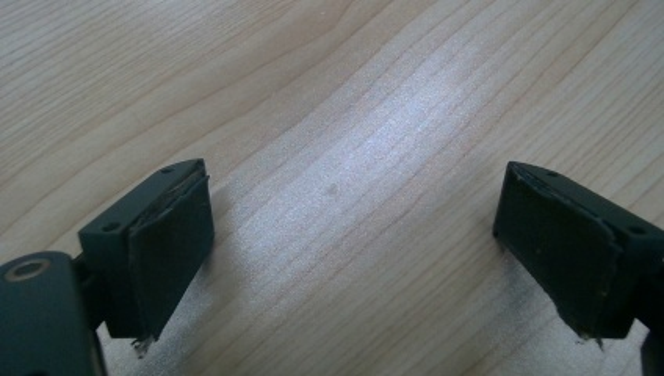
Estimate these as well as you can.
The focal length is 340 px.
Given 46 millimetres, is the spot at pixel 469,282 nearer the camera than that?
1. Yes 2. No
2. No

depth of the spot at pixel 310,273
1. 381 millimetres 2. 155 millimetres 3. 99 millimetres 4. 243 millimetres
3. 99 millimetres

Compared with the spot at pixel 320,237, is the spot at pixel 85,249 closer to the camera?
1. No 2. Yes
2. Yes

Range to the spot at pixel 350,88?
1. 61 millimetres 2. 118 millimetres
2. 118 millimetres

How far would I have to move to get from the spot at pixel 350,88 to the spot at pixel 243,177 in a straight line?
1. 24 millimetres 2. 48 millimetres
2. 48 millimetres

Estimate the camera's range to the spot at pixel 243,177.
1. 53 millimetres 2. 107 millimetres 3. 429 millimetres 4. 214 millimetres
2. 107 millimetres

